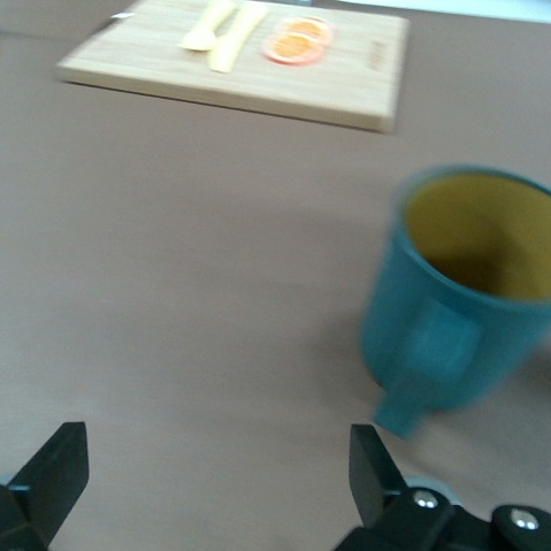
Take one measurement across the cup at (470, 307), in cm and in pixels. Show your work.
Real span ≈ 8.4 cm
Edges: (393, 223), (520, 362)
Span in the image = √((520 − 393)² + (362 − 223)²) = 188 px
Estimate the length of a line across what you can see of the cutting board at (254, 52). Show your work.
Real span ≈ 32.8 cm
Edges: (105, 29), (399, 76)
Span in the image = √((399 − 105)² + (76 − 29)²) = 298 px
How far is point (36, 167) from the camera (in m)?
0.36
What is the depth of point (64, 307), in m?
0.27
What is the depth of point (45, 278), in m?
0.28
